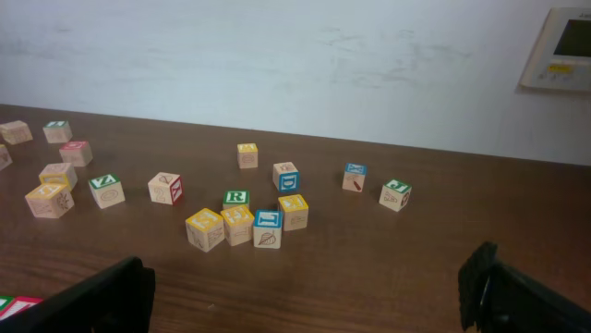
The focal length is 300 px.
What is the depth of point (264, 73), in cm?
58.4
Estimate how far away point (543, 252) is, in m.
0.360
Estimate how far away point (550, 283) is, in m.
0.320
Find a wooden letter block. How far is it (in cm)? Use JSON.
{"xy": [50, 200], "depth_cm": 35.2}
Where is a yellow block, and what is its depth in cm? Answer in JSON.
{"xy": [292, 203], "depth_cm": 36.8}
